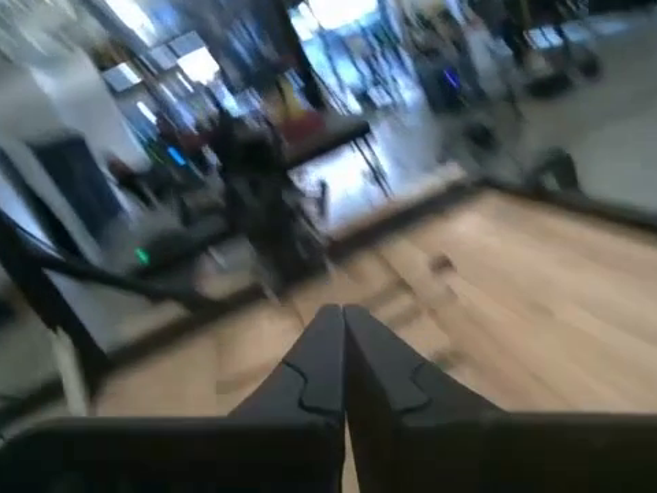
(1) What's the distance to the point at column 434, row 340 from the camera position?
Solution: Approximately 48.9 cm.
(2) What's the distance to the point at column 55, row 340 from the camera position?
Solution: Approximately 64.7 cm.
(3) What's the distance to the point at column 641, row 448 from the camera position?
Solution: Approximately 3.7 cm.
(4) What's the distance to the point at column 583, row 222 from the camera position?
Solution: Approximately 58.3 cm.
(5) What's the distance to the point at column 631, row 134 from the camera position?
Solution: Approximately 272.4 cm.
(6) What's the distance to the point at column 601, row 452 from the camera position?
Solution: Approximately 3.7 cm.
